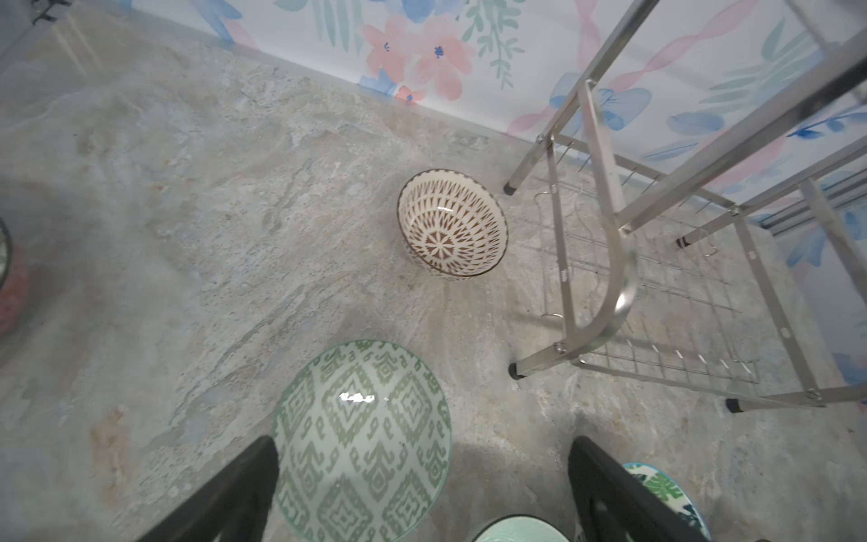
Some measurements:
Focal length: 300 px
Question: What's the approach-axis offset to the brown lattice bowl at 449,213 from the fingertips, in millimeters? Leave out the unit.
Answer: 273

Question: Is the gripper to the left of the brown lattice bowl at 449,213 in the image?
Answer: yes

